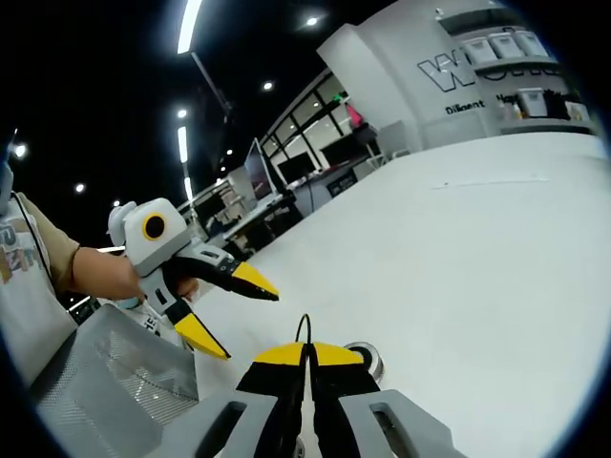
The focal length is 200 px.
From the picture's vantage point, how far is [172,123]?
6.528 feet

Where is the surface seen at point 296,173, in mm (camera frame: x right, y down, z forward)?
(-153, -943, 2627)

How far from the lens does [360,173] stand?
227.4 centimetres

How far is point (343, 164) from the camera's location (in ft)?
7.138

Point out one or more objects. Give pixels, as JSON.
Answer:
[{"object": "ring", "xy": [305, 329]}]

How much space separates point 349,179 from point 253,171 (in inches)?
64.30

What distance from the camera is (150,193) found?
3280 mm

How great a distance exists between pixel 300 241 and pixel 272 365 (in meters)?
0.448

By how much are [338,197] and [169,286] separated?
69.0 cm

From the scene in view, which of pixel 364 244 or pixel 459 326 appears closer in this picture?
pixel 459 326

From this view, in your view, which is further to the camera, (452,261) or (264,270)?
(264,270)

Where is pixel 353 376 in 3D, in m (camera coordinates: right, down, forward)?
(0.019, 0.054, 0.067)

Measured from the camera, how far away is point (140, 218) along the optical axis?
147 mm

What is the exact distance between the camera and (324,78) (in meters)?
2.556

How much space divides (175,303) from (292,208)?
0.759 meters

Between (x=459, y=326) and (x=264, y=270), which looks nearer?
(x=459, y=326)

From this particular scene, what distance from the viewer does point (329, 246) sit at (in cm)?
40.1

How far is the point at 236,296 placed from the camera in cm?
40.8
